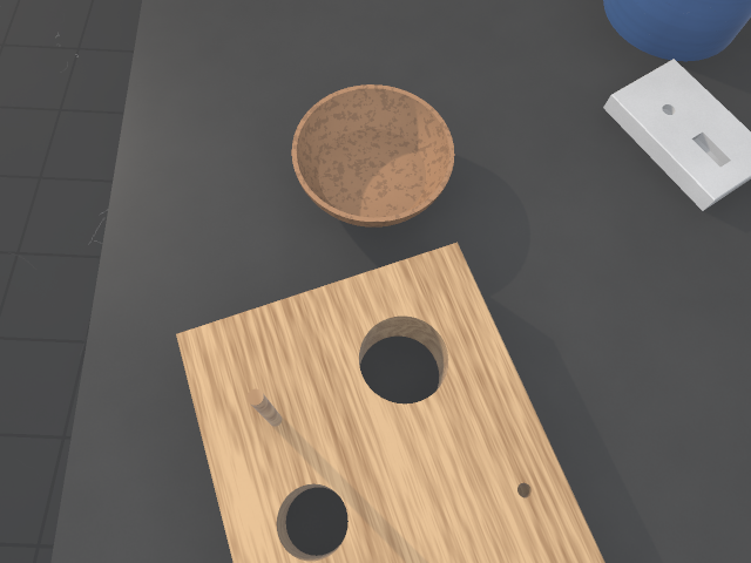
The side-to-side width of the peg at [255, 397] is 0.5 cm.
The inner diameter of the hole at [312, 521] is 2.4 cm.
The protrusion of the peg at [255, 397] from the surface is 4.3 cm.
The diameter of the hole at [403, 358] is 3.3 cm.
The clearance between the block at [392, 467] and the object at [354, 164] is 1.9 cm.
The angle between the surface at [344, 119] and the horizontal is 60°.
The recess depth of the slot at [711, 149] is 0.5 cm.
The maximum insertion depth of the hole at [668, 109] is 0.3 cm.
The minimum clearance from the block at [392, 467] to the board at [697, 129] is 11.9 cm.
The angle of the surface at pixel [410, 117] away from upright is 25°.
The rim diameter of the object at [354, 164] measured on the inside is 6.7 cm.
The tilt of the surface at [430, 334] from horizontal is 90°.
